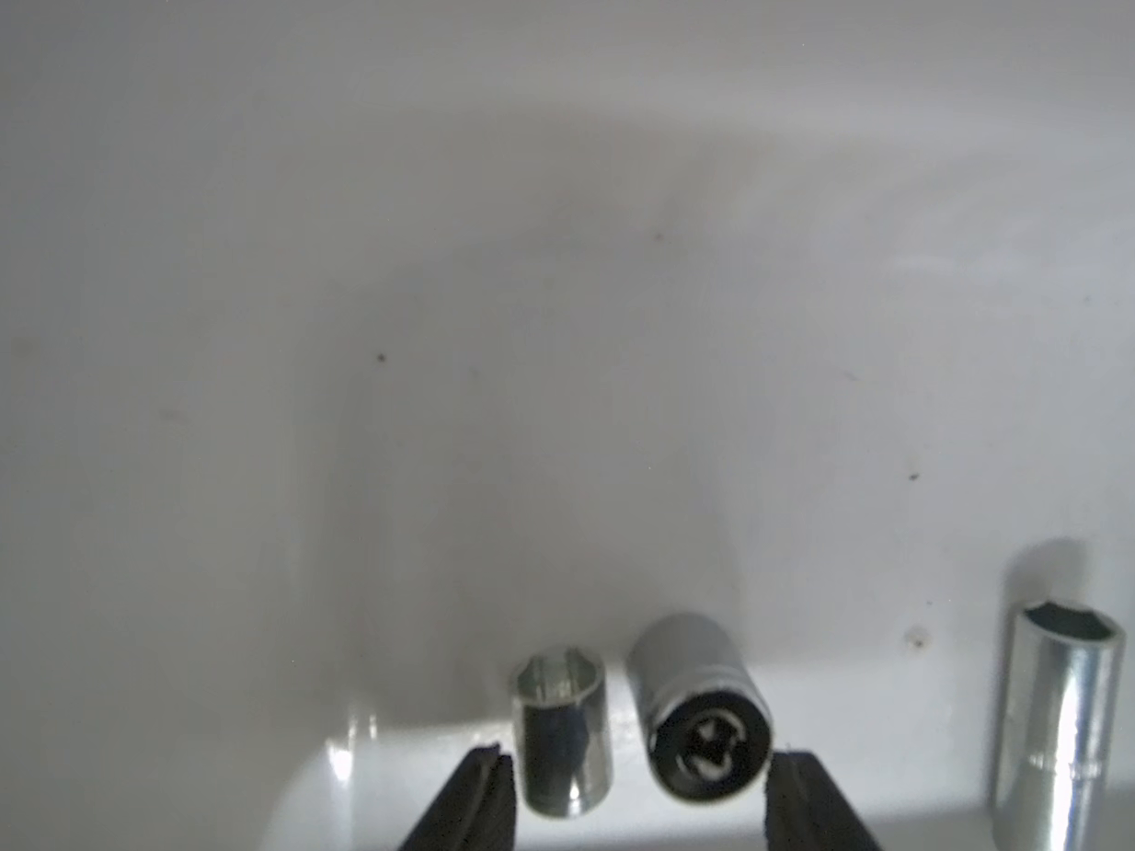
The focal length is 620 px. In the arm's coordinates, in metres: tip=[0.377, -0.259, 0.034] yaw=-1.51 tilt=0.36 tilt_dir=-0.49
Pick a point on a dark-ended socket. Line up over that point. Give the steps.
Dark-ended socket: at (706, 731)
Spot straight below the gripper: (630, 752)
Offset right in the picture ≈ 0.010 m
Offset up in the picture ≈ 0.008 m
Picture right, in the arm's axes = (cos(yaw), sin(yaw)) = (cos(-1.51), sin(-1.51)) = (0.061, -0.998)
Picture up, in the arm's axes = (-sin(yaw), cos(yaw)) = (0.998, 0.061)
Move = offset right × picture right + offset up × picture up = 0.010 × (0.061, -0.998) + 0.008 × (0.998, 0.061) = (0.009, -0.009) m
New position = tip + move = (0.377, -0.259) + (0.009, -0.009) = (0.386, -0.268) m
Length of the move = √(0.009² + (-0.009)²) = 0.013 m
Lined up to begin with (within 0.02 m)? 0.013 < 0.02, so yes
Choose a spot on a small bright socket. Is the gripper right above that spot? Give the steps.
Small bright socket: at (566, 731)
Spot straight below the gripper: (630, 752)
Offset right in the picture ≈ -0.011 m
Offset up in the picture ≈ 0.008 m
Picture right, in the arm's axes = (cos(yaw), sin(yaw)) = (cos(-1.51), sin(-1.51)) = (0.061, -0.998)
Picture up, in the arm's axes = (-sin(yaw), cos(yaw)) = (0.998, 0.061)
Move = offset right × picture right + offset up × picture up = -0.011 × (0.061, -0.998) + 0.008 × (0.998, 0.061) = (0.007, 0.011) m
New position = tip + move = (0.377, -0.259) + (0.007, 0.011) = (0.384, -0.248) m
Length of the move = √(0.007² + 0.011²) = 0.013 m
Lined up (within 0.02 m)? 0.013 < 0.02, so yes
